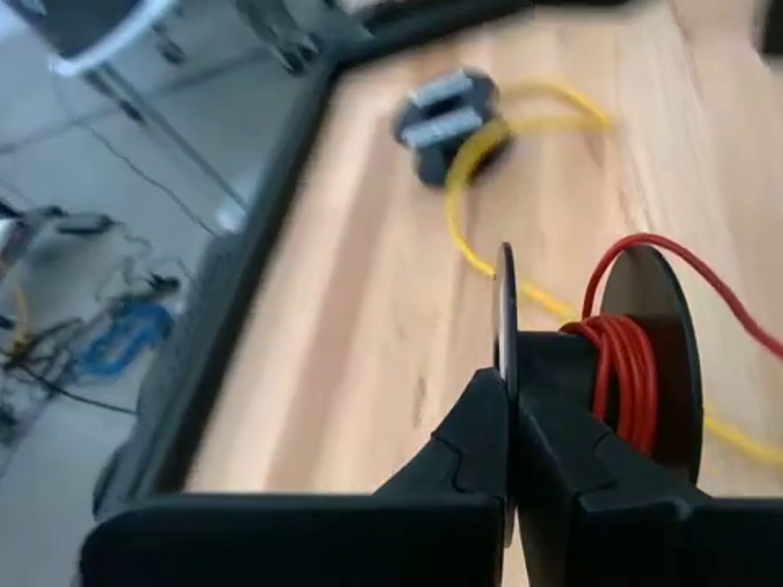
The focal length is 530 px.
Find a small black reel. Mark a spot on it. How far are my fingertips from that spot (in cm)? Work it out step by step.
Where the fingertips would meet: at (509, 391), depth: about 11.0 cm
Small black reel: at (451, 106), depth: about 31.3 cm
Ahead = object depth - fingertip depth = 31.3 - 11.0 = 20.3 cm
Right of the fingertips: about -1.6 cm
Down from the fingertips: about -13.3 cm
Distance = sqrt(ahead^2 + right^2 + down^2) = sqrt(20.3^2 + (-1.6)^2 + (-13.3)^2) = 24.3 cm
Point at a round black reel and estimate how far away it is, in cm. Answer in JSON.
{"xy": [643, 295], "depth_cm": 12.6}
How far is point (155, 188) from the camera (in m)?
2.222
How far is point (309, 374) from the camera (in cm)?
28.2
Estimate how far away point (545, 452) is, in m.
0.072
